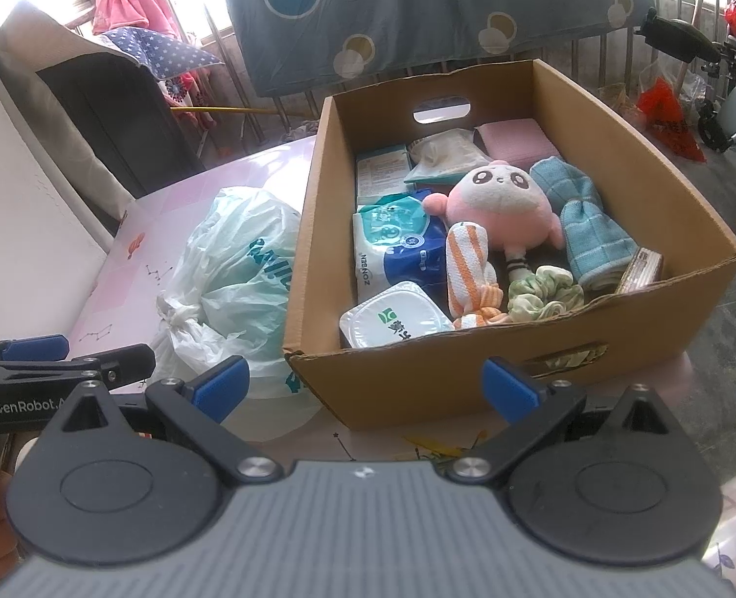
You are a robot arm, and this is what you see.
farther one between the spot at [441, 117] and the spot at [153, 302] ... the spot at [153, 302]
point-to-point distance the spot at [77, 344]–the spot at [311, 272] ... 60.3 cm
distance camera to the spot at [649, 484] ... 4.4 cm
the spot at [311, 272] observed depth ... 22.9 cm
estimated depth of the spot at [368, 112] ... 44.3 cm
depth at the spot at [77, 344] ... 52.7 cm
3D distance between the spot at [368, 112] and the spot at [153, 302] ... 44.7 cm
